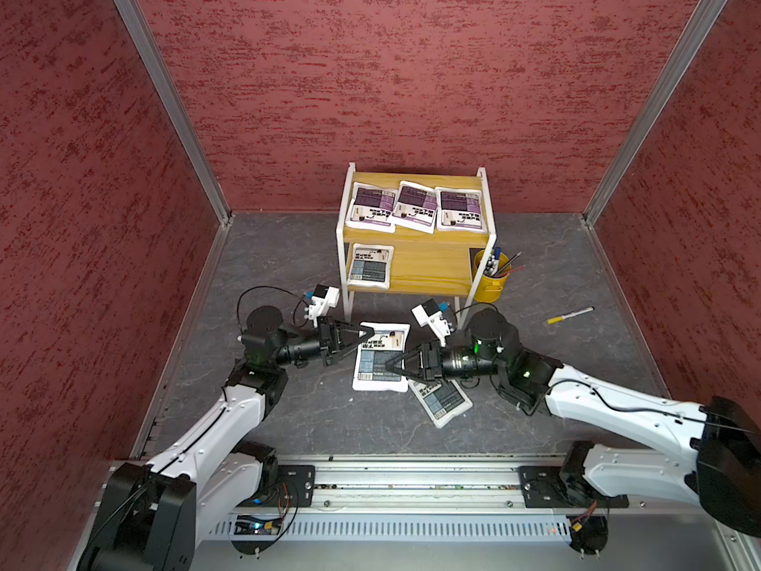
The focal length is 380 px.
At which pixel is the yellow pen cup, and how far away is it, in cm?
(496, 266), 98.7 cm
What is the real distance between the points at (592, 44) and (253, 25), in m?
0.75
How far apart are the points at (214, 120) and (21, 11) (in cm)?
44.7
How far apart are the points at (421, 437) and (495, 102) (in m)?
0.81
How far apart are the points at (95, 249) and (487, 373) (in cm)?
75.2
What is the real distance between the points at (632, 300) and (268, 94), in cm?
111.7
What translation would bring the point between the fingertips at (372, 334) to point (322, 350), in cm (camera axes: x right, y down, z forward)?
-8.0, 1.2, -7.3
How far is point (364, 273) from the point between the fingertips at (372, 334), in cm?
18.5
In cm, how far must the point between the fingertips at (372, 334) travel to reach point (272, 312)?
19.2
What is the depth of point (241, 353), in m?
0.94
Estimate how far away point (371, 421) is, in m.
0.84
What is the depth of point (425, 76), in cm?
91.5
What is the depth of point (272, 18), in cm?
81.9
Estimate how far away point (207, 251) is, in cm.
119.3
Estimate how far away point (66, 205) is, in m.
0.66
